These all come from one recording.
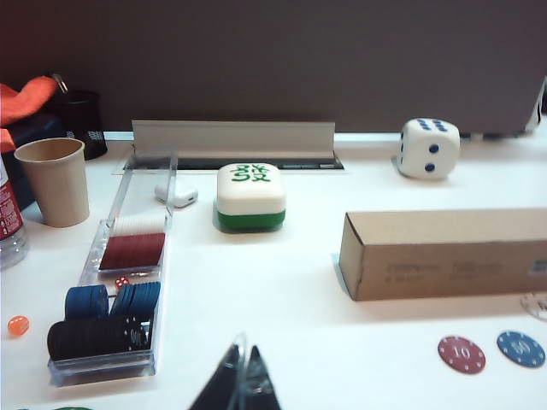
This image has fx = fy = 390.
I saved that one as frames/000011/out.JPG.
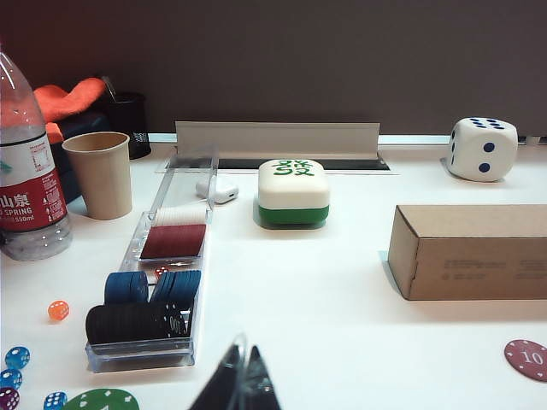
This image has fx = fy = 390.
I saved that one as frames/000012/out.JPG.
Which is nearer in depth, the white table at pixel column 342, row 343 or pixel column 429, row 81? That would be the white table at pixel column 342, row 343.
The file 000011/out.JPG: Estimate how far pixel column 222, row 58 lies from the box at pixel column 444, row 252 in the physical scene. Somewhere around 506 millimetres.
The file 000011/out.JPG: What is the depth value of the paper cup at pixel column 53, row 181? The paper cup at pixel column 53, row 181 sits about 448 millimetres away.
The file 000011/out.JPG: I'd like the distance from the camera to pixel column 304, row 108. Estimated at 745 millimetres.
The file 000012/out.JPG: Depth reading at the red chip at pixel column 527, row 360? Depth: 298 millimetres.
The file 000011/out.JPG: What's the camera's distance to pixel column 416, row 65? Its depth is about 722 millimetres.
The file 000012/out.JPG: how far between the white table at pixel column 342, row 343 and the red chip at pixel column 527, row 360 I'd say 141 millimetres.
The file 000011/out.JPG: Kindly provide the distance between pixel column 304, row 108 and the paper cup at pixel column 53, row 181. ~456 millimetres
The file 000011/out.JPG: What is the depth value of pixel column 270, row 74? I'd estimate 706 millimetres.
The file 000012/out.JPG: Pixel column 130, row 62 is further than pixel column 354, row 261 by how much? I'd say 270 millimetres.
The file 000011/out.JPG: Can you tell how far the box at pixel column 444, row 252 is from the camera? Estimated at 376 millimetres.
